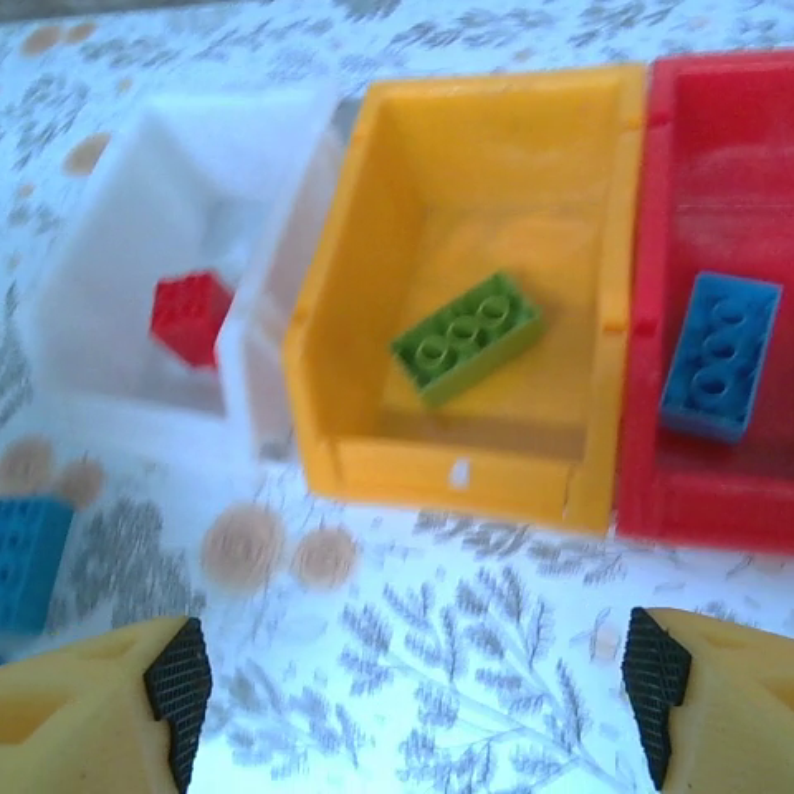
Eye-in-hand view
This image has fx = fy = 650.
> Scanning the photo bottom row first and moving up, which gets encountered earlier, the small blue brick near (12, 578) or the red lego near (192, 305)?
the small blue brick
> Interpolating halfway from the small blue brick near (12, 578) toward the green lego near (490, 323), is the new point to the right or left of where you started?
right
> Which object has less sideways clearance from the picture's right border, the red lego near (192, 305) or the green lego near (490, 323)?
the green lego
> Swinging the camera right or left would put the red lego near (192, 305) closer to the centre of view. Which is it?
left
